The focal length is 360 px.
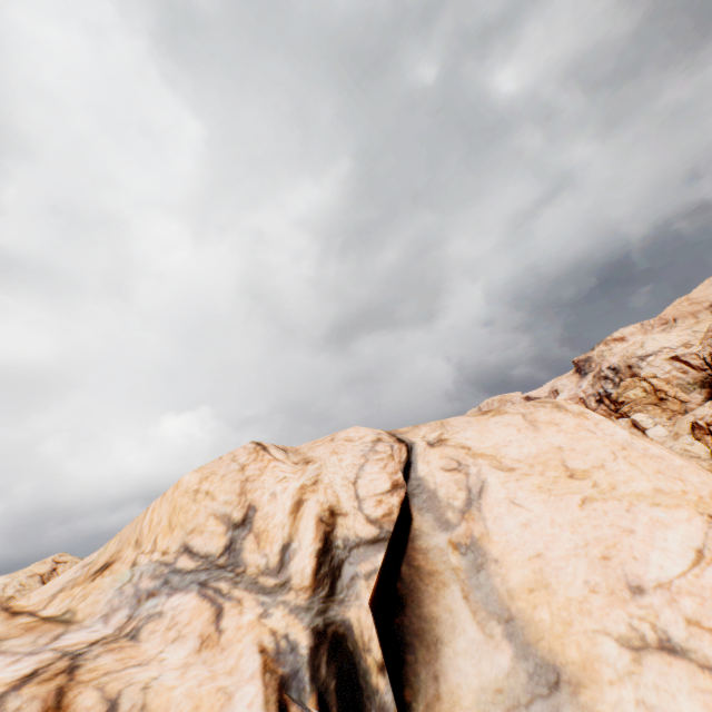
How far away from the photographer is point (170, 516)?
6.78m

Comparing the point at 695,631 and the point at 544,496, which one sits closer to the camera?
the point at 695,631

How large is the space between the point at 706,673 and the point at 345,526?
556cm

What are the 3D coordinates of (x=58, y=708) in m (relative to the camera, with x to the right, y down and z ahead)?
(-2.91, 3.44, 3.48)

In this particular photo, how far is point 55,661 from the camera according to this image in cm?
403

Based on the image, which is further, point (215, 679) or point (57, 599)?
point (57, 599)

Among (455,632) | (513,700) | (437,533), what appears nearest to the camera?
(513,700)

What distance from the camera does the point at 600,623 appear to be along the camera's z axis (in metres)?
5.77

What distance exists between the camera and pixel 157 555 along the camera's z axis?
20.7 ft

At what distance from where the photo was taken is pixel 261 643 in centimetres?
450

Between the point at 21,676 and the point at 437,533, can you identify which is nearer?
the point at 21,676

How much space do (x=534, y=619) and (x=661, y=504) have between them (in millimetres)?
4057

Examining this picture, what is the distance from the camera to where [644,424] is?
139ft

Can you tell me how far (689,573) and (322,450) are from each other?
7.24m

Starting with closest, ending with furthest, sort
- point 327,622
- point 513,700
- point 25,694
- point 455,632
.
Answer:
1. point 25,694
2. point 327,622
3. point 513,700
4. point 455,632

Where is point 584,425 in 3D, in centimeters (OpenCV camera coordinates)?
(680, 207, 1059)

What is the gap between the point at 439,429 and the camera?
35.0ft

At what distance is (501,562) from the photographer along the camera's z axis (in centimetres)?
681

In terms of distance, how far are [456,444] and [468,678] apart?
5.08 meters

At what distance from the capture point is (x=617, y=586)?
6.20 metres

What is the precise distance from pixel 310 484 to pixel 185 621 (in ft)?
8.81

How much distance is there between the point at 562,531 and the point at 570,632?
189 cm

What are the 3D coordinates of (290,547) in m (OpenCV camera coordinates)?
(-1.06, 3.14, 5.82)
